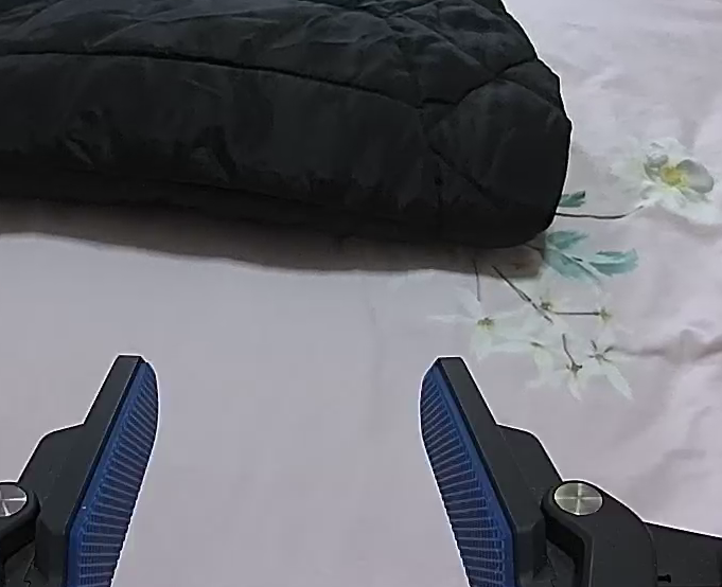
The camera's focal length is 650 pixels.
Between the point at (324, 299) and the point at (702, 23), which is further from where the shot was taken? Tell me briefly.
That would be the point at (702, 23).
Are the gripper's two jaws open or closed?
The gripper's jaws are open, with a wide gap between them.
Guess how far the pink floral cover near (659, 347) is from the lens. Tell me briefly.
384 mm, roughly.
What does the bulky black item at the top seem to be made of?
It seems to be made of padded, stitched fabric.
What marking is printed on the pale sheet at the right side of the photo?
White flowers with teal leaves
